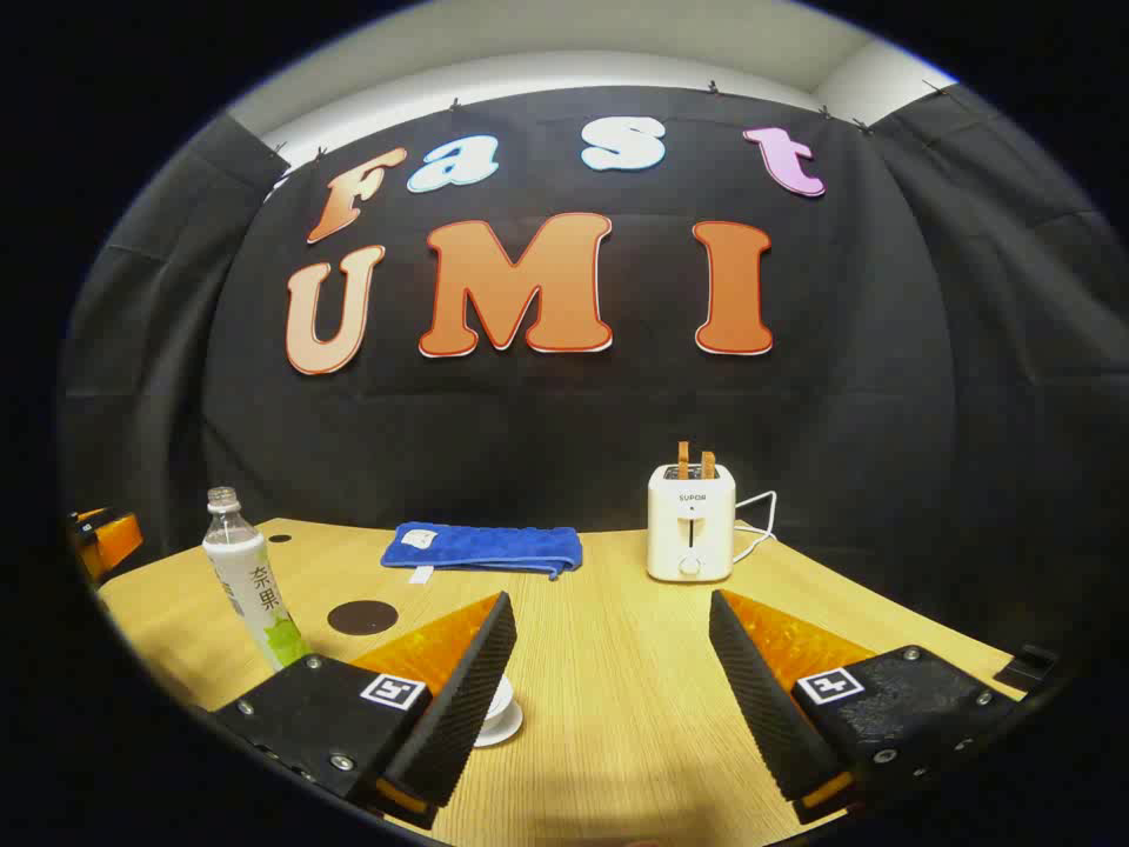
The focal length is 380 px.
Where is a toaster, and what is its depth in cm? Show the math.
Location: (690, 522)
Opposite edges: (648, 511), (735, 513)
Size in pixels = √((735 - 648)² + (513 - 511)²) = 87 px
Actual size ≈ 12.4 cm
Depth = focal length · actual size / size in pixels = 380 · 12.4 / 87 = 54.2 cm
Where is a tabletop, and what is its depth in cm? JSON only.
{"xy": [602, 659], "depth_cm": 33.3}
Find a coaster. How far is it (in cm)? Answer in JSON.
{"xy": [362, 617], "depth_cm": 36.9}
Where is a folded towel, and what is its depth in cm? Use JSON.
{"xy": [482, 548], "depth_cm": 60.7}
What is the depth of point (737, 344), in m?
0.712
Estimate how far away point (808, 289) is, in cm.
69.8
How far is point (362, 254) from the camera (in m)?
0.635
